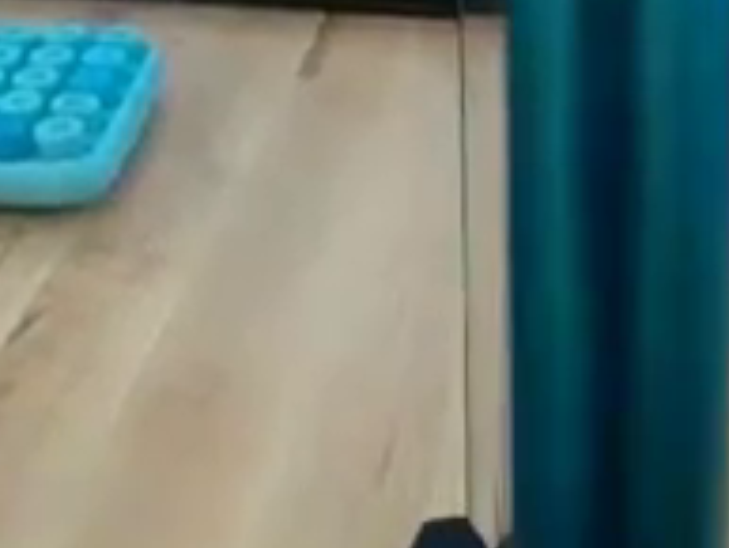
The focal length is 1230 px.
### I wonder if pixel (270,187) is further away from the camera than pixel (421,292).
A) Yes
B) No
A

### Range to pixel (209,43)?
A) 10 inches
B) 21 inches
B

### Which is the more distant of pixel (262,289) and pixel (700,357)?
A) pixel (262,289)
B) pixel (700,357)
A

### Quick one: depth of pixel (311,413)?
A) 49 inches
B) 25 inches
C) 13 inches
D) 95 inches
C

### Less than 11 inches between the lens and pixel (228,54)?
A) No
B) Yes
A

